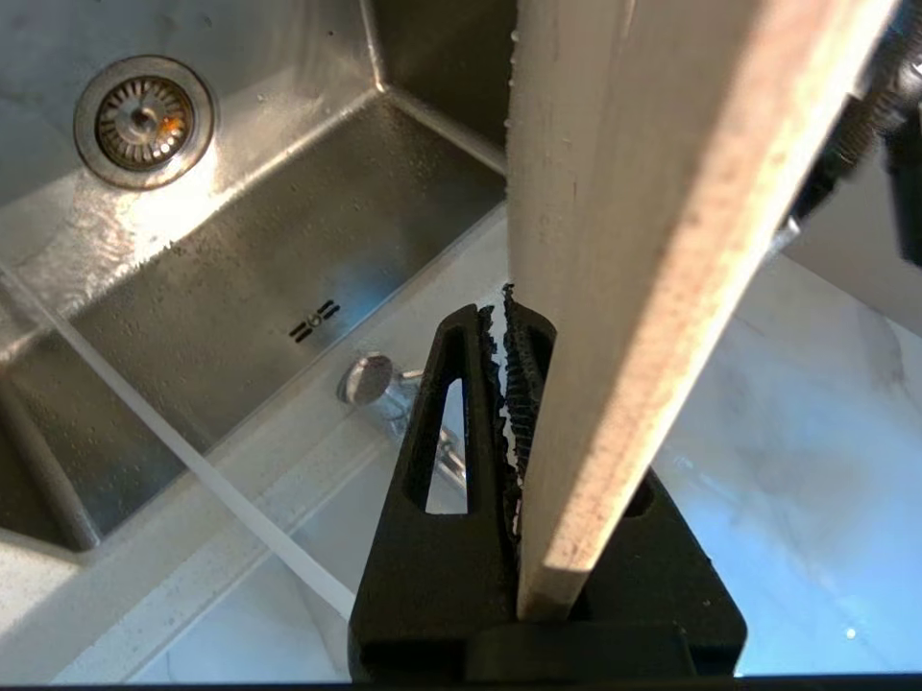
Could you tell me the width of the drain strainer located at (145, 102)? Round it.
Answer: Approx. 11 centimeters.
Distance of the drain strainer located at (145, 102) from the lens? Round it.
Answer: Approx. 48 centimeters.
